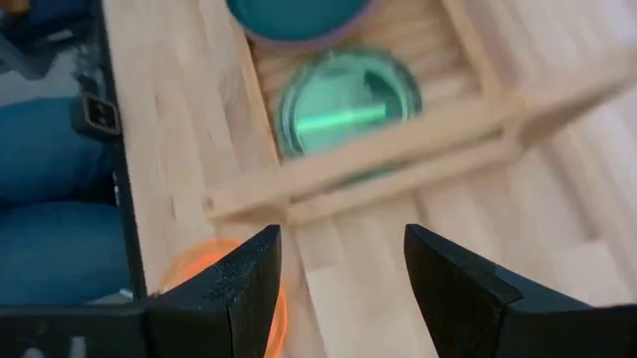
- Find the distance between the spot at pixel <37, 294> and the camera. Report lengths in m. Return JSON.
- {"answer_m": 0.581}
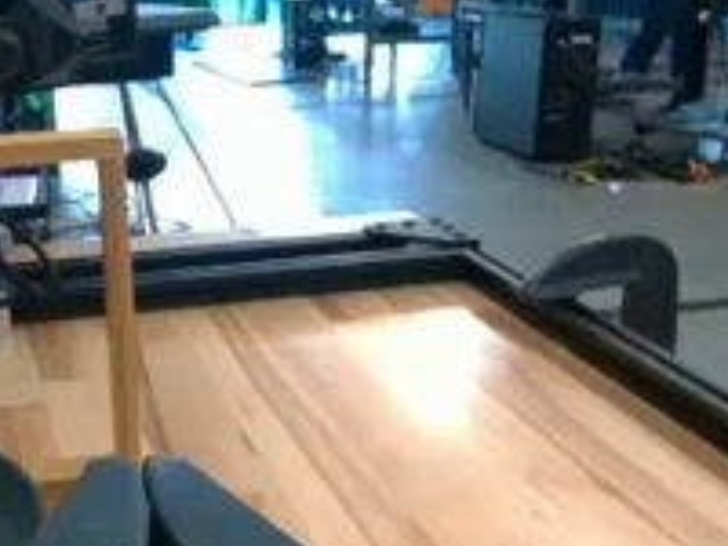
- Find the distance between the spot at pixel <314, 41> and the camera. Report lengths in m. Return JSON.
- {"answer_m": 5.695}
